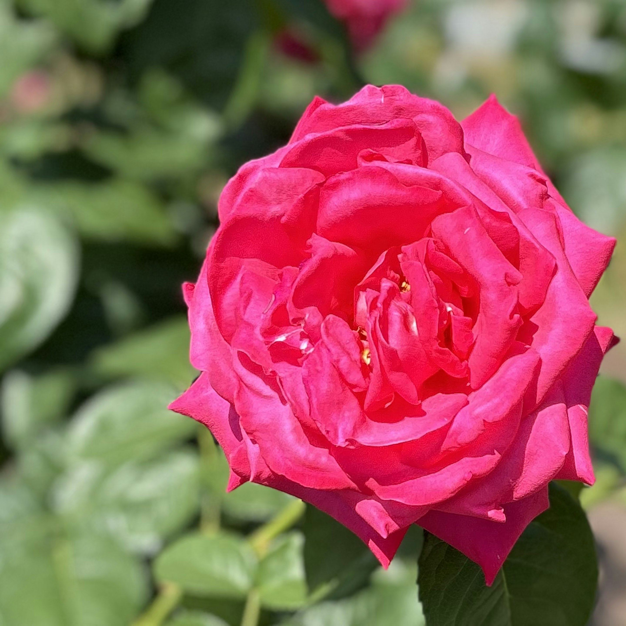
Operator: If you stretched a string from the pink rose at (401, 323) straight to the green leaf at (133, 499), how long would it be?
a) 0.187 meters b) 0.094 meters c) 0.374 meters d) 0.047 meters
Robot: a
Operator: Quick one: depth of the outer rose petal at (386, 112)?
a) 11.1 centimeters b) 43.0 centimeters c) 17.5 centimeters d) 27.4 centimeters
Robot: d
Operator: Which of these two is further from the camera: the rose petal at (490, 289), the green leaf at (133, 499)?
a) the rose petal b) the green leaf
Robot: b
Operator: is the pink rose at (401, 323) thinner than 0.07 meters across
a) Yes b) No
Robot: b
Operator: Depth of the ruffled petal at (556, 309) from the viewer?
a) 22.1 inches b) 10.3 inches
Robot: b
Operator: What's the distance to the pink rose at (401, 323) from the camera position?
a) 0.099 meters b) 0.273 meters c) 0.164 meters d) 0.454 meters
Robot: b
